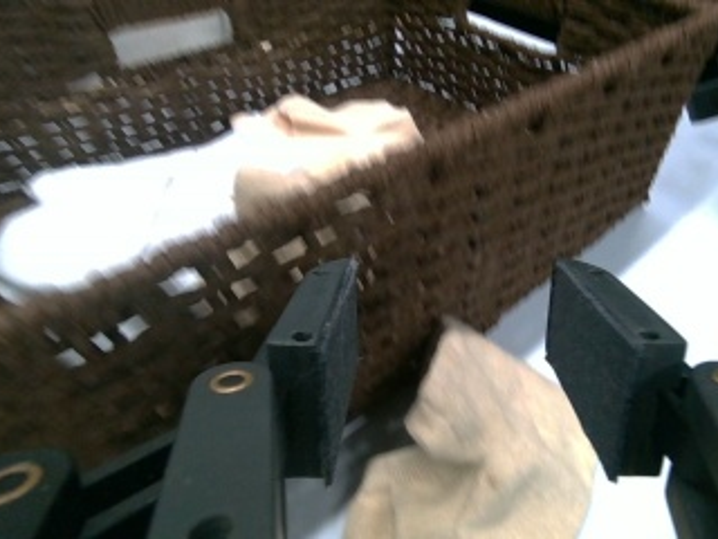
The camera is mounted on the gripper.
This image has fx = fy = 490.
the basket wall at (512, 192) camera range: 19cm
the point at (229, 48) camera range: 35cm
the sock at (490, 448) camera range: 18cm
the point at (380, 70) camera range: 44cm
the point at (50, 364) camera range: 11cm
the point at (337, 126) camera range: 33cm
